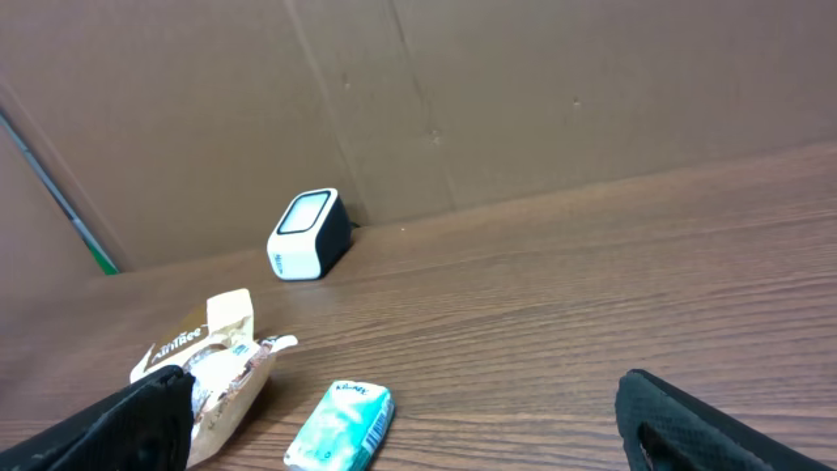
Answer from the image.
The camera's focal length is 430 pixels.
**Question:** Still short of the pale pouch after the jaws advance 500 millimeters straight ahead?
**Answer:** No

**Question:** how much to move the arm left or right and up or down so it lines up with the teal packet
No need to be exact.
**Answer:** 54 millimeters left; 181 millimeters down

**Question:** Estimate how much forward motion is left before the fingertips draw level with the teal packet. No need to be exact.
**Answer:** Approx. 136 millimeters

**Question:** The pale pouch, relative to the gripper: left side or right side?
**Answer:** Left

